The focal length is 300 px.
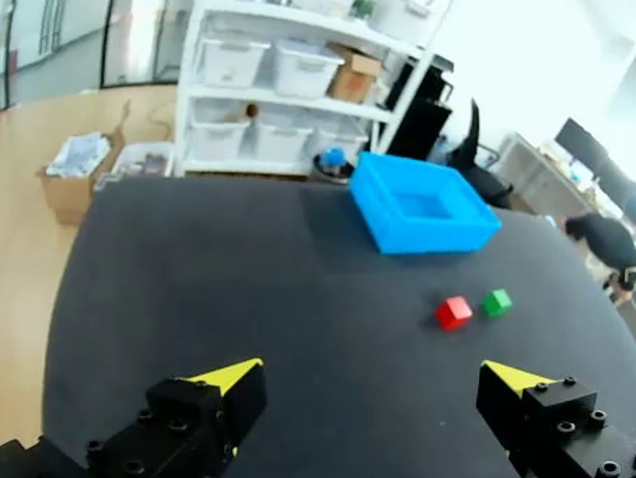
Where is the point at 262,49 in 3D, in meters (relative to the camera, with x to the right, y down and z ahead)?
(-0.275, -0.812, 1.080)

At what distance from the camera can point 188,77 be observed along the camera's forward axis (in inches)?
43.19

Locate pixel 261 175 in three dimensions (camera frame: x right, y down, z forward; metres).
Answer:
(-0.325, -0.352, 1.619)

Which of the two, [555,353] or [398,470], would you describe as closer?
[398,470]

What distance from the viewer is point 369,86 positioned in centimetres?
136.0

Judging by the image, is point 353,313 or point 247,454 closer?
point 247,454

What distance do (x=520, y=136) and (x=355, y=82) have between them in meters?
1.869

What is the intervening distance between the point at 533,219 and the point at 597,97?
2.924m

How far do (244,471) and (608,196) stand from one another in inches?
128.71

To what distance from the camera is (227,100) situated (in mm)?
1383

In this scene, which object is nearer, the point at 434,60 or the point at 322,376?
the point at 322,376

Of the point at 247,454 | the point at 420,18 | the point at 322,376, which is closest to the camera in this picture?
the point at 247,454

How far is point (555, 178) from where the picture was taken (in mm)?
2429

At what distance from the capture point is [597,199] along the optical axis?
1.736 meters

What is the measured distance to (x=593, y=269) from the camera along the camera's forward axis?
104.5 centimetres

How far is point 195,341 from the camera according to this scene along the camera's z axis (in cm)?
24.8

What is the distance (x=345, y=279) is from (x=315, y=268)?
3.8cm

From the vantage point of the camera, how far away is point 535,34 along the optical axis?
1500 millimetres

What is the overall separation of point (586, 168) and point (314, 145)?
270.5 centimetres

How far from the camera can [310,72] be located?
3.894ft

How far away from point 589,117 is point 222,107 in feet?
11.270

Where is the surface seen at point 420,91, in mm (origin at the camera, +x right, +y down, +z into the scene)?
(637, -988, 1699)

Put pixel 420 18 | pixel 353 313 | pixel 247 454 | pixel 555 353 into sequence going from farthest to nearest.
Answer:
pixel 420 18
pixel 555 353
pixel 353 313
pixel 247 454
